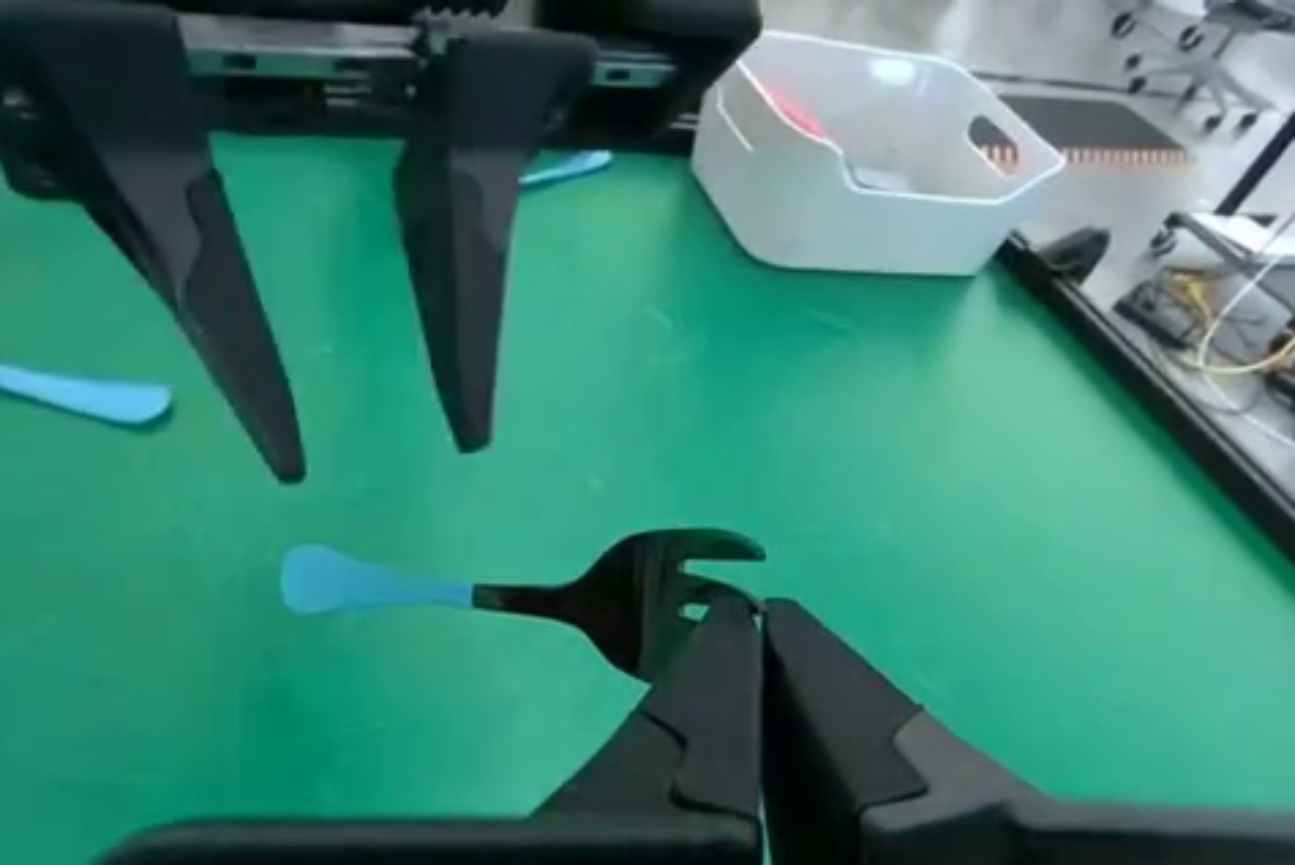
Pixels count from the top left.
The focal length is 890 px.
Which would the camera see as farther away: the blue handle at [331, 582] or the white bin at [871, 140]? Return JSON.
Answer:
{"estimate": "white bin"}
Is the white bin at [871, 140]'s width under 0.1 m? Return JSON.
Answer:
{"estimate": false}
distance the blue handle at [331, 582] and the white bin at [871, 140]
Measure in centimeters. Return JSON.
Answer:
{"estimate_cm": 49.7}
